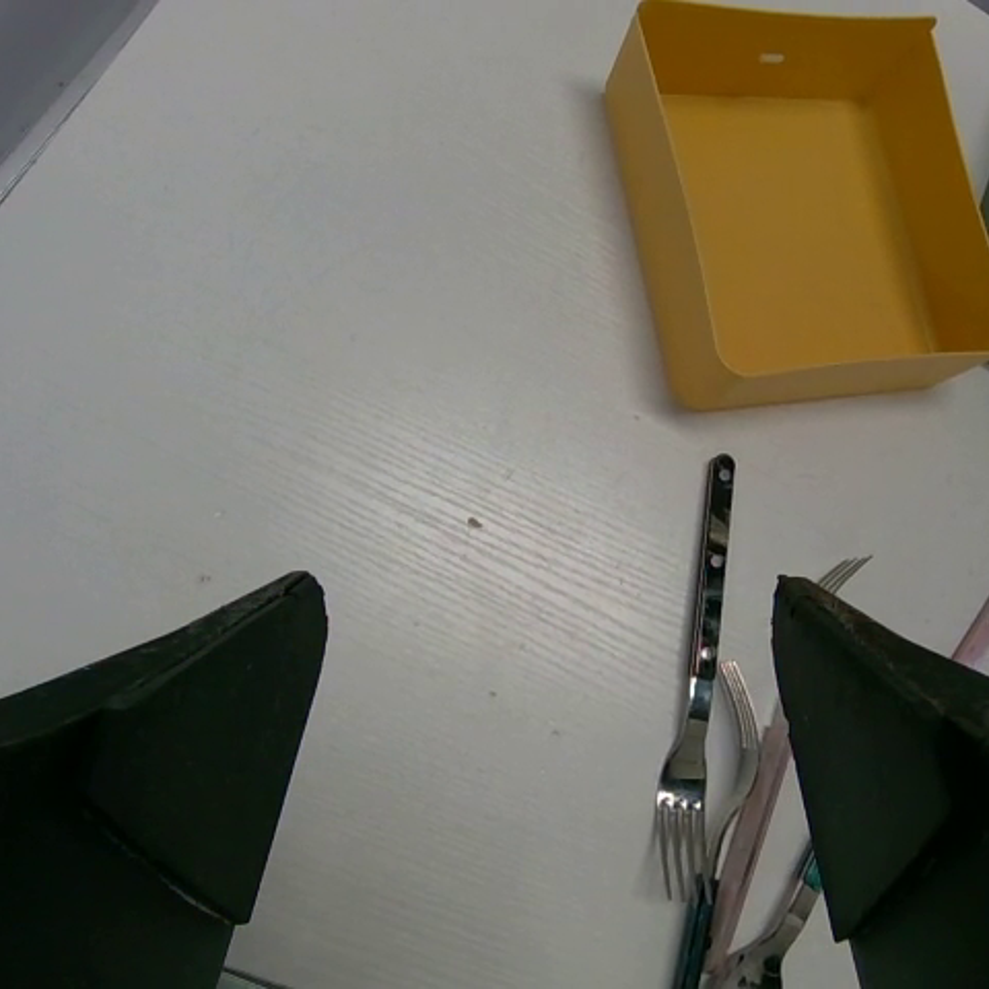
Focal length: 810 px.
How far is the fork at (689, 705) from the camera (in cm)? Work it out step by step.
Real size: about 19.0 cm
Edge pixels: (676, 893), (705, 497)
Apparent size = sqrt((705 - 676)^2 + (893 - 497)^2) = 397 px
Distance from the camera = focal length * real size / apparent size = 810 * 19.0 / 397 = 38.8 cm
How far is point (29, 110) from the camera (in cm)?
37.1
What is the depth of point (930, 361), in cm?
42.1
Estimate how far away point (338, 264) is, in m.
0.392
